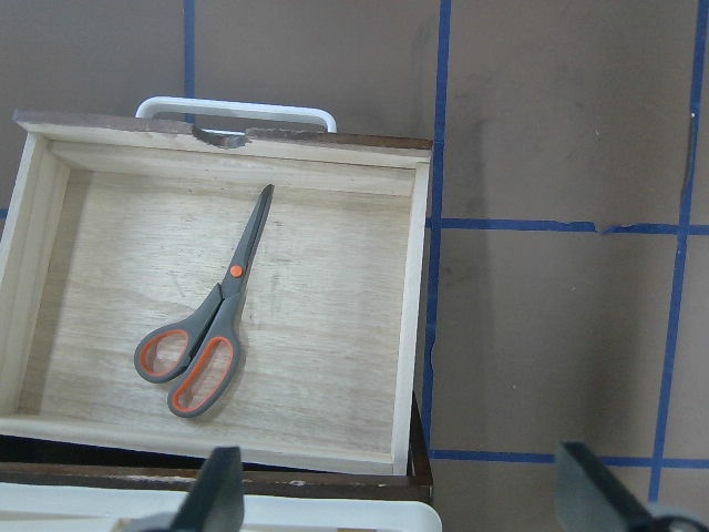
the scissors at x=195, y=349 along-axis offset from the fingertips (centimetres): 25.1
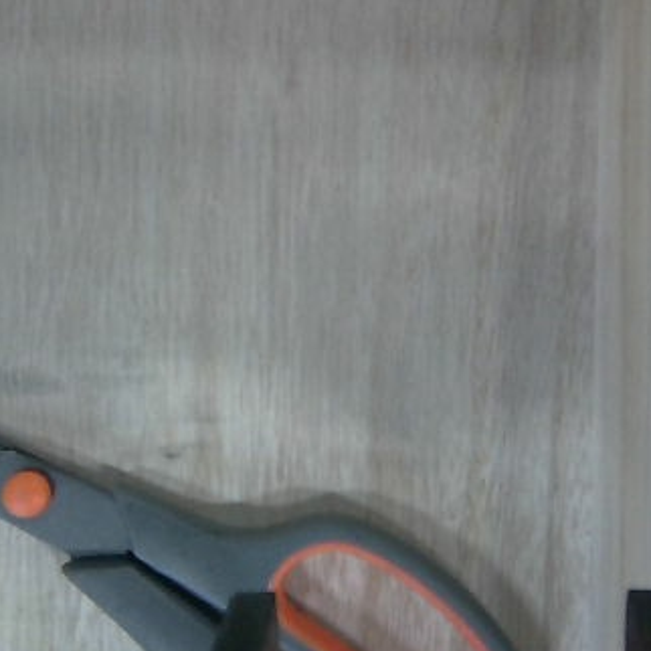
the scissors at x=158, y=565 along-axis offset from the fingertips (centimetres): 4.0
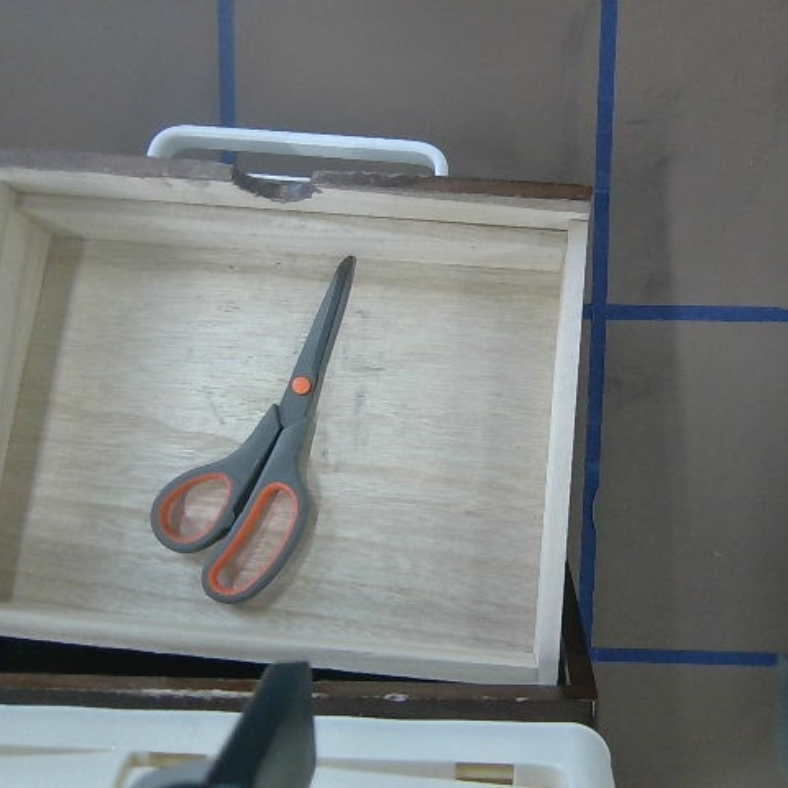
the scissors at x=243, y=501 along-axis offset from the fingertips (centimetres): 25.0
